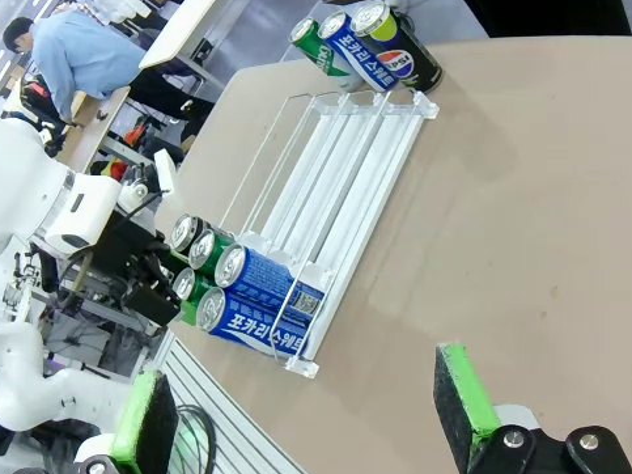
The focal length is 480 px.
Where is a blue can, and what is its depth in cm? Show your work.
Pixel: (230, 318)
Edges: (244, 343), (259, 305)
Apparent span = √((259 − 244)² + (343 − 305)²) = 41 px
Physical span ≈ 4.6 cm
Depth = focal length × physical span ÷ apparent span = 480 × 4.6 ÷ 41 = 53.9 cm
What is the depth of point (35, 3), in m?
3.746
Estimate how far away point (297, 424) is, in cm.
54.0
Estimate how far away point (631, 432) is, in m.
0.305
